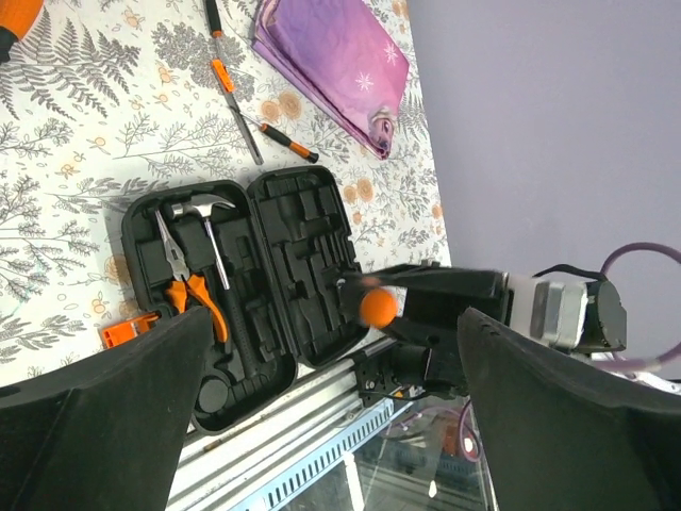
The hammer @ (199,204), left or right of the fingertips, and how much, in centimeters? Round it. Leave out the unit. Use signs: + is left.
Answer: +15
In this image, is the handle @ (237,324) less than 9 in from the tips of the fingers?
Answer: No
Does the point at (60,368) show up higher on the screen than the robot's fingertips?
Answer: No
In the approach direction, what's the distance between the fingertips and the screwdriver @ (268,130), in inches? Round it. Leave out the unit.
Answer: 15
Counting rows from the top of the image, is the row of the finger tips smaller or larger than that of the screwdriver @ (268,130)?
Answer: Larger
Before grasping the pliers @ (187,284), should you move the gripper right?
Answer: No
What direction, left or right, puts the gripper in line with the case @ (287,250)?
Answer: left
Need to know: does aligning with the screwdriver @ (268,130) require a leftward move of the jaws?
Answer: Yes
